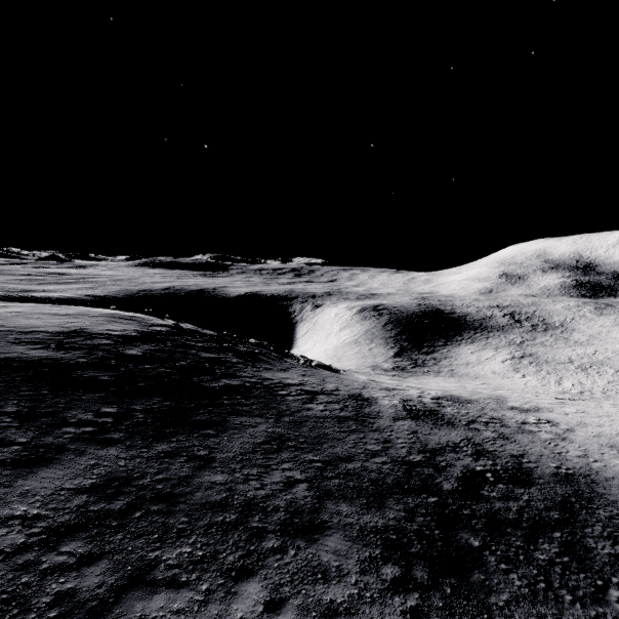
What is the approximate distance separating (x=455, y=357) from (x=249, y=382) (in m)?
54.0

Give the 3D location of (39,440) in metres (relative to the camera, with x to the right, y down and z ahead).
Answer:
(-8.67, 4.24, 10.34)

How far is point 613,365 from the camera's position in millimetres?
50760

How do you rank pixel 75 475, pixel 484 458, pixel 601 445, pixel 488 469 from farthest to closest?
pixel 601 445 → pixel 484 458 → pixel 488 469 → pixel 75 475

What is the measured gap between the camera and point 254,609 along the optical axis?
6875 mm

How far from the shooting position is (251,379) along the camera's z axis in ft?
64.5

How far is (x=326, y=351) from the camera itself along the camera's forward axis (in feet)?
243

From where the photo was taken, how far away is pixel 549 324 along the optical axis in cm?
7871

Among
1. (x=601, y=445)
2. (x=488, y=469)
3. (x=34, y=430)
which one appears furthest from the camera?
(x=601, y=445)

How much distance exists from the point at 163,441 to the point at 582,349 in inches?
2895

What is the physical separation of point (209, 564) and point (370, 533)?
188 inches

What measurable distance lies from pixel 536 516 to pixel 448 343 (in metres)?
61.1

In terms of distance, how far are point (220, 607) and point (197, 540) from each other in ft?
5.85

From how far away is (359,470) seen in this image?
12.9 m

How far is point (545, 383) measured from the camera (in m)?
47.0

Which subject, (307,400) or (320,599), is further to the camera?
(307,400)

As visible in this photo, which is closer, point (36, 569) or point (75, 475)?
point (36, 569)

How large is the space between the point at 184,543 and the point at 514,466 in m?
15.2

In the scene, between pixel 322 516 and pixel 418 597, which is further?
pixel 322 516

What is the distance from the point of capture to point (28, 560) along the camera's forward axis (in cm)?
673

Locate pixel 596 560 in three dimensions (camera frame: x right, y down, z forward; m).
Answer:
(9.31, 8.15, 10.65)

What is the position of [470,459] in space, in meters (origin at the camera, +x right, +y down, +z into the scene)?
(7.76, 7.28, 15.79)

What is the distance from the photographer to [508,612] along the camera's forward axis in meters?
8.24
